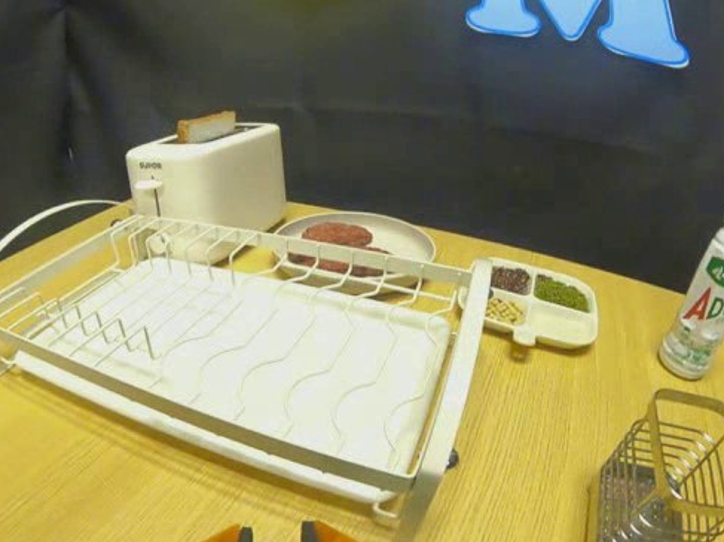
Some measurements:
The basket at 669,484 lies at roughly 18.5 cm from the camera.
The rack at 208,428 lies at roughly 25.5 cm from the camera.
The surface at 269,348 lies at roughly 40.2 cm from the camera.
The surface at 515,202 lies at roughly 73.9 cm from the camera.
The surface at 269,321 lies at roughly 43.9 cm from the camera.
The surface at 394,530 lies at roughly 25.8 cm from the camera.
